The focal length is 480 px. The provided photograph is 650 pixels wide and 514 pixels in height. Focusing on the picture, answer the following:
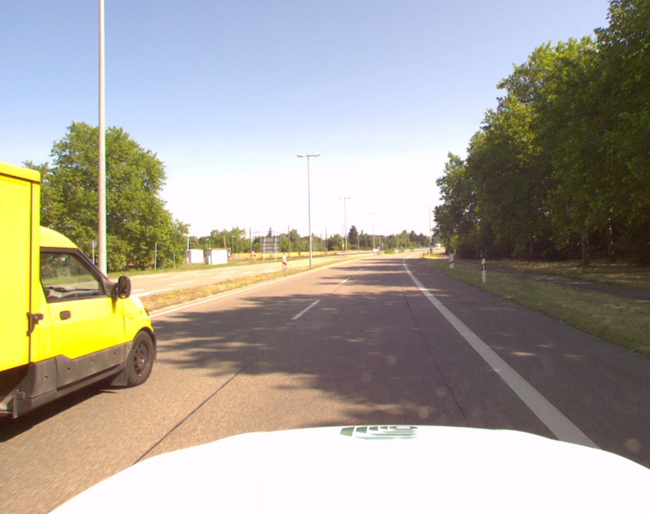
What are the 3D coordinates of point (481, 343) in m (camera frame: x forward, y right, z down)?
(7.49, 2.58, 1.37)

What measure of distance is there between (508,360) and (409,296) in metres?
8.99

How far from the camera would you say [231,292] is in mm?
18582

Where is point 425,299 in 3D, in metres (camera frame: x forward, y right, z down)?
(14.17, 3.12, 1.27)

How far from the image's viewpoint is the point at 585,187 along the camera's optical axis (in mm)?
18707

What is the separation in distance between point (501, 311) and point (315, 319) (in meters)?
4.50

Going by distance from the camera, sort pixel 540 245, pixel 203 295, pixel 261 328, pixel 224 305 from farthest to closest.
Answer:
pixel 540 245 → pixel 203 295 → pixel 224 305 → pixel 261 328

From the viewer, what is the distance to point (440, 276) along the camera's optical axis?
26.7 m

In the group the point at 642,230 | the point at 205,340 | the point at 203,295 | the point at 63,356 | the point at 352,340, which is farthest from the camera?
the point at 642,230

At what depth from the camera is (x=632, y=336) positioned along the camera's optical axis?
7237 millimetres

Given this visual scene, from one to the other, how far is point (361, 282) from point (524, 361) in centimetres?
1663

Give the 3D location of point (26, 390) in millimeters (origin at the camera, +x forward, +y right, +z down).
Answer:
(3977, -2266, 1009)

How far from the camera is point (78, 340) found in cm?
466

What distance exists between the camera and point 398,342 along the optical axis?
7747 millimetres

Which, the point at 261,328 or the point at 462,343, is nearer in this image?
the point at 462,343

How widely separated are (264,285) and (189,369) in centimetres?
1565

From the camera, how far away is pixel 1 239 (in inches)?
163

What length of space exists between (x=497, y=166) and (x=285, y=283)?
59.6 feet

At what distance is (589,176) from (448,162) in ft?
154

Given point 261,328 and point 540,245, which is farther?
point 540,245

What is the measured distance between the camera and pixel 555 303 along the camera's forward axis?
1165cm

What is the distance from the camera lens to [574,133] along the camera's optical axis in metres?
21.1

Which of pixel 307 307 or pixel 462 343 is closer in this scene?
pixel 462 343
